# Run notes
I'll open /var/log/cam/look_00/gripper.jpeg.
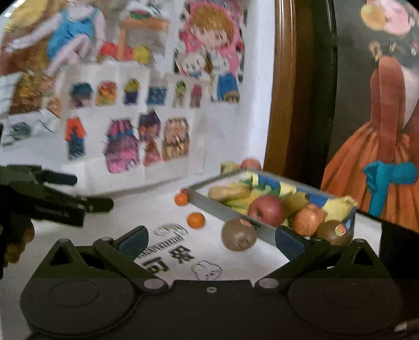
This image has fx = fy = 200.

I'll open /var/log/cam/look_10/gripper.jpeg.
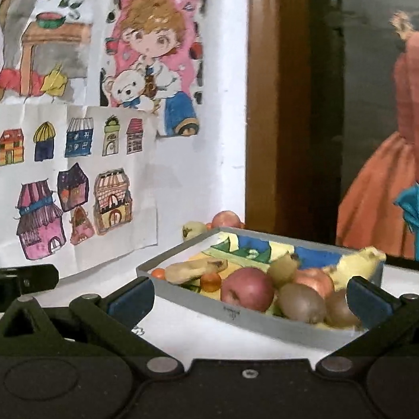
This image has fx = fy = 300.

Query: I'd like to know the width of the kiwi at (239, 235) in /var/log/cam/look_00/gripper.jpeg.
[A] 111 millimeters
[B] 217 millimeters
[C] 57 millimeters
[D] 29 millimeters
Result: [C] 57 millimeters
